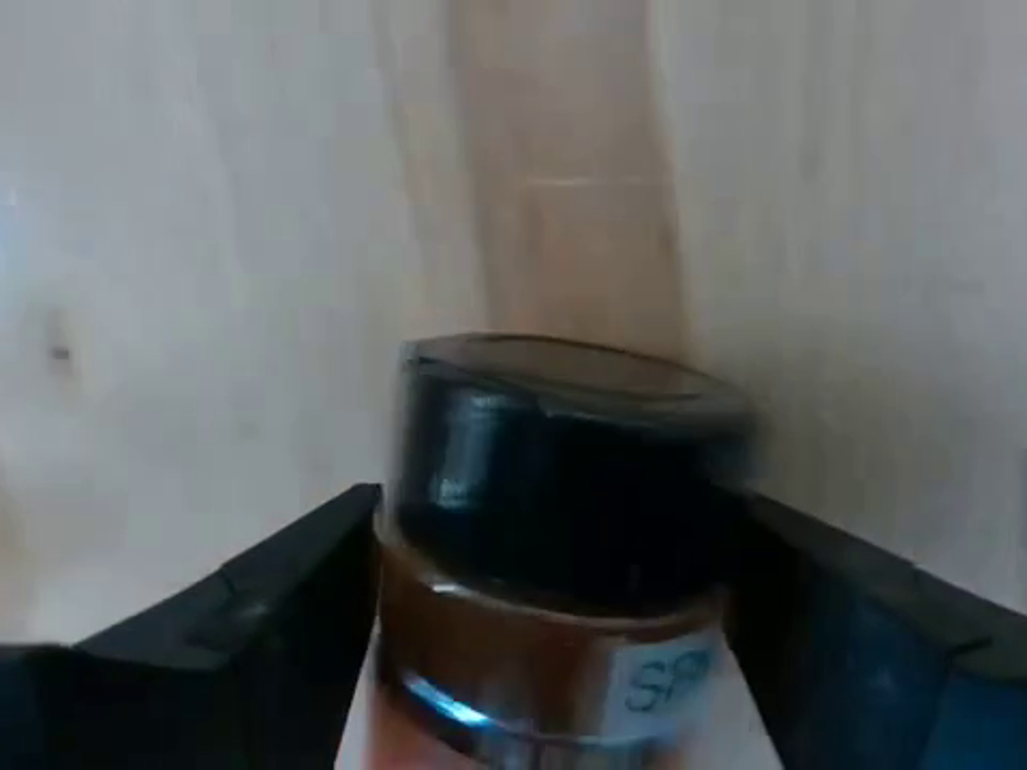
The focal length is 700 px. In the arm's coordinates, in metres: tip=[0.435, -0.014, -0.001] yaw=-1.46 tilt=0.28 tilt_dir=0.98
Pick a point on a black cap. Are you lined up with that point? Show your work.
Black cap: pixel (572, 450)
Spot straight below the gripper: (539, 512)
Gap right in the image ≈ 0.007 m
Gap up in the image ≈ 0.018 m
Image right, in the arm's axes = (cos(yaw), sin(yaw)) = (cos(-1.46), sin(-1.46)) = (0.111, -0.994)
Image up, in the arm's axes = (-sin(yaw), cos(yaw)) = (0.994, 0.111)
Move = gap right × image right + gap up × image up = 0.007 × (0.111, -0.994) + 0.018 × (0.994, 0.111) = (0.019, -0.005) m
New position = tip + move = (0.435, -0.014) + (0.019, -0.005) = (0.454, -0.019) m
Length of the move = √(0.019² + (-0.005)²) = 0.01965 m
Lined up (within 0.02 m)? 0.01965 < 0.02, so yes
